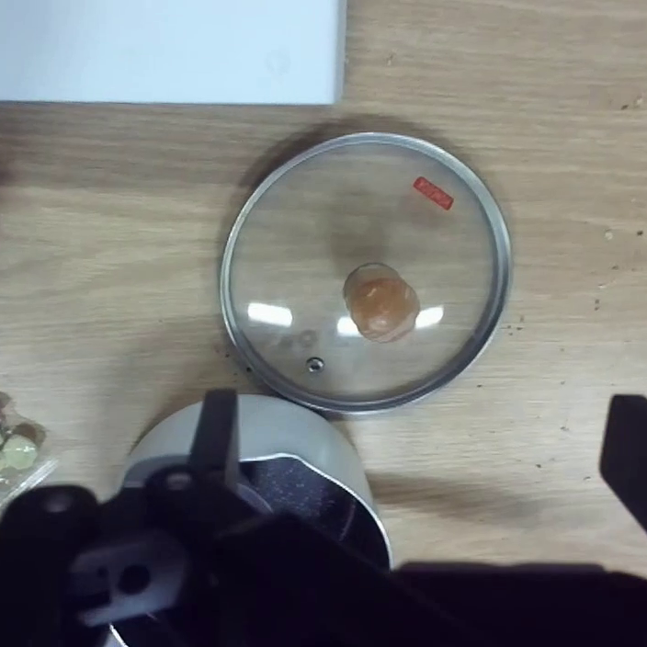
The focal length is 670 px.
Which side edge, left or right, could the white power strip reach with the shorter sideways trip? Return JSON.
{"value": "left"}
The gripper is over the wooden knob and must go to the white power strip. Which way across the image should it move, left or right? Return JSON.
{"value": "left"}
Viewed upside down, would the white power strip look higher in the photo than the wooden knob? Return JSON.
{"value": "no"}
